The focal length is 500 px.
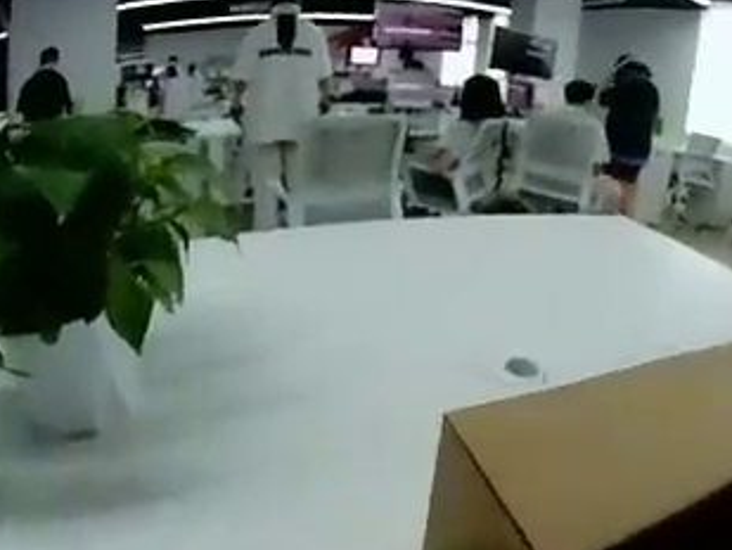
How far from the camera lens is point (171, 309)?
1.523 feet

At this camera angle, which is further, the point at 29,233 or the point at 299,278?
the point at 299,278

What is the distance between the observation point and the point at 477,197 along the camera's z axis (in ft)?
10.05

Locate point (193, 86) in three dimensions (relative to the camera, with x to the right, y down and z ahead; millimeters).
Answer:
(-1929, -2077, 5019)

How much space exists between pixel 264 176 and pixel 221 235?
2.22 meters

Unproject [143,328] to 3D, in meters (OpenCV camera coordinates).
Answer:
(-0.163, 0.033, 0.339)

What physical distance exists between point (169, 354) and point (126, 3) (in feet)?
21.69

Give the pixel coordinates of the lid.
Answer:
(666,435)

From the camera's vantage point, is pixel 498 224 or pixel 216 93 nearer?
pixel 498 224

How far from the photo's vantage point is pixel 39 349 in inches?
14.87

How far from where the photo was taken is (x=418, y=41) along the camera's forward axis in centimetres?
324.0

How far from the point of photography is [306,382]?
0.52 meters

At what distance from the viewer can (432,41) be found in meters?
3.26

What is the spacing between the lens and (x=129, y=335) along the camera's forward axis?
1.081ft

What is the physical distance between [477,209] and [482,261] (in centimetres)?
231.5

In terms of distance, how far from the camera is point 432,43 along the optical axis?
3270 millimetres

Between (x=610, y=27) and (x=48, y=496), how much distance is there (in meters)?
7.61

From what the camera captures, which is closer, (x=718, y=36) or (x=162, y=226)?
(x=162, y=226)

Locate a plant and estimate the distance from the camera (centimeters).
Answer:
[50,238], 33.3 centimeters
